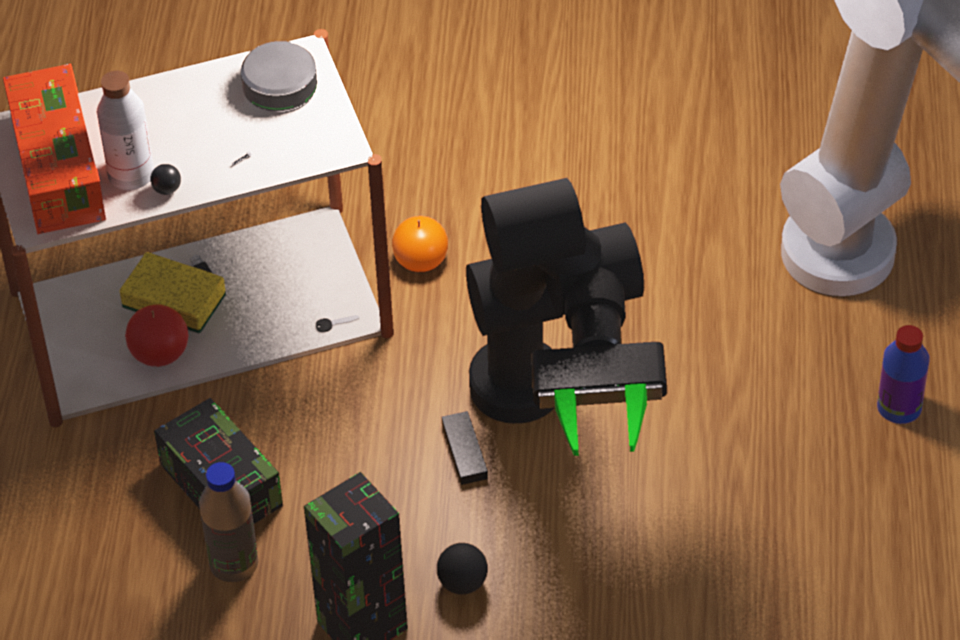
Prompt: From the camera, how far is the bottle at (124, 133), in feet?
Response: 9.9 feet

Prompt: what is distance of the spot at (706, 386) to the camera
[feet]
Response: 10.7 feet

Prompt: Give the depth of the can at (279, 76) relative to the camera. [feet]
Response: 10.3 feet

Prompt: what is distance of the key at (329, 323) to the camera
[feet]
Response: 10.9 feet

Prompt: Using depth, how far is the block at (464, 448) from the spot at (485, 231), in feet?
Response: 1.1 feet

